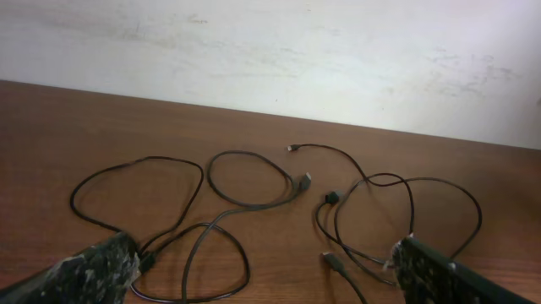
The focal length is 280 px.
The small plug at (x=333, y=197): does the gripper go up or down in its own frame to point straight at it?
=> Go down.
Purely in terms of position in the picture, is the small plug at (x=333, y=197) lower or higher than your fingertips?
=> In the picture, the small plug at (x=333, y=197) appears higher than the fingertips.
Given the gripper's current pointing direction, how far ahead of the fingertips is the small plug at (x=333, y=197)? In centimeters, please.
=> Something like 26 cm.
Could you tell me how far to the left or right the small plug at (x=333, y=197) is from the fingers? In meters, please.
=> Roughly 0.09 m to the right.
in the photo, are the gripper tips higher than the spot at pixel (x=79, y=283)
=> Yes.
